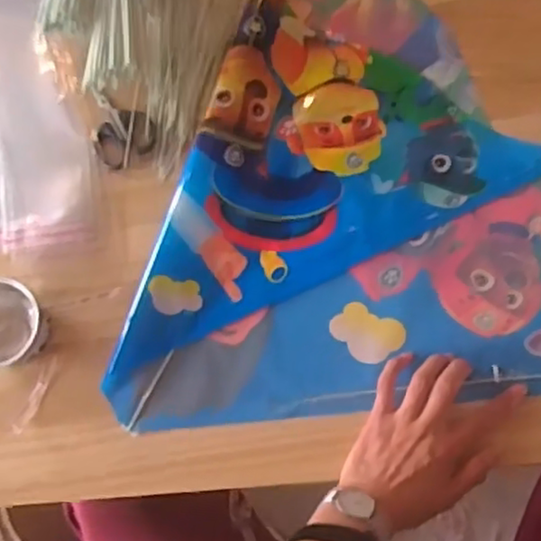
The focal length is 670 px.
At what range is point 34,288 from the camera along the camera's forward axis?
700mm

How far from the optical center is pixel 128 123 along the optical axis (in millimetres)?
730

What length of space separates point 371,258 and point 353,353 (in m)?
0.10

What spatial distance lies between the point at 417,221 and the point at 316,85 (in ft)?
0.58

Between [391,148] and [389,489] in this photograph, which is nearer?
[389,489]

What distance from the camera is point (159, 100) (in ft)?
2.39

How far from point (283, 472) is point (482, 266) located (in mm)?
293

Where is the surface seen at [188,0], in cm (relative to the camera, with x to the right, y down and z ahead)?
(-7.8, -27.4, 75.9)

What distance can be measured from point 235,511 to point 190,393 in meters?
0.17

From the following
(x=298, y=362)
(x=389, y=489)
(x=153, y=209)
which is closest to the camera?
(x=389, y=489)

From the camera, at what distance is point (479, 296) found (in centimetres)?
62.0

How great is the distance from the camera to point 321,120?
700mm

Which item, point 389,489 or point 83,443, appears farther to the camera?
point 83,443

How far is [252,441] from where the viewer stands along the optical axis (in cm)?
68.2

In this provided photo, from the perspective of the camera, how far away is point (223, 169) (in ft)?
2.25

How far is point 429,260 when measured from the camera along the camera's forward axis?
64.1 cm

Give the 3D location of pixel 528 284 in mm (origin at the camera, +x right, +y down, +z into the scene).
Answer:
(247, 14, 613)

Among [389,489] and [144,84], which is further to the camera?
[144,84]

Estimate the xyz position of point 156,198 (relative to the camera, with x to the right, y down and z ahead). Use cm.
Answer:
(-10.9, -6.6, 70.5)

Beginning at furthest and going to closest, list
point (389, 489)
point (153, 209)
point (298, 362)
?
1. point (153, 209)
2. point (298, 362)
3. point (389, 489)

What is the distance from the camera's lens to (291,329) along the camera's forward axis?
25.23 inches

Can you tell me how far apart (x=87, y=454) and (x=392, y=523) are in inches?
12.07

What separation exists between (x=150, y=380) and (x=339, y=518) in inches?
9.09
